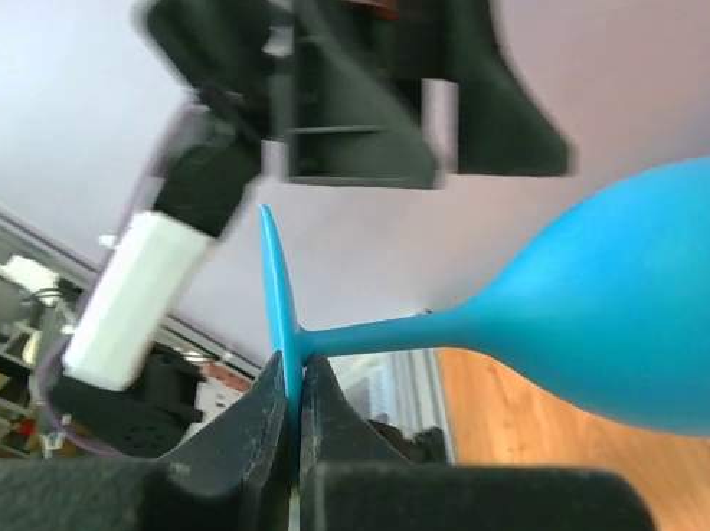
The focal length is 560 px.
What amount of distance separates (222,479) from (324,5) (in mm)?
219

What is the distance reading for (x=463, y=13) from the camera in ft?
0.981

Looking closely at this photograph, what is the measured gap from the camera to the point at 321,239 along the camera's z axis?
797 mm

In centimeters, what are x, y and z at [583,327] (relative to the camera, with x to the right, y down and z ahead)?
(5.2, 1.4, 13.0)

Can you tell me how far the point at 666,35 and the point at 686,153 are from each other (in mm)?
164

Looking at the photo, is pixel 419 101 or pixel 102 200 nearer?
pixel 419 101

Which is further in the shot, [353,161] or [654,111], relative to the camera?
[654,111]

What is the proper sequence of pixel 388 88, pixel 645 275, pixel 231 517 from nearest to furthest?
pixel 231 517, pixel 645 275, pixel 388 88

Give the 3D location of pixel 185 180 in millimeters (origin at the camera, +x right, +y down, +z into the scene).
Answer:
(-108, -54, 353)

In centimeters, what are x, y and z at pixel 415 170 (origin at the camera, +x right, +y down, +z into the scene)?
(2.3, -3.7, 22.1)

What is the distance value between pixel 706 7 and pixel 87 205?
766 millimetres

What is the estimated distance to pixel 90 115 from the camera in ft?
2.173

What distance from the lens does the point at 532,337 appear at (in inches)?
5.41

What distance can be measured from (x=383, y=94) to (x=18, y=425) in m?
5.025

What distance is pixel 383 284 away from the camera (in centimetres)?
85.6

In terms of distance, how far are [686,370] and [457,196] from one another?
25.63 inches

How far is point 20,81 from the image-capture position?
2.074 ft

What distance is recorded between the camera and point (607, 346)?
0.418 feet

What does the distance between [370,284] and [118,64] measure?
1.475ft

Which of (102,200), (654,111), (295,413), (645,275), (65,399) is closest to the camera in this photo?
(295,413)

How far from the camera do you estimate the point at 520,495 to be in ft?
0.106

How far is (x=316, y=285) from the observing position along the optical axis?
85.3 cm
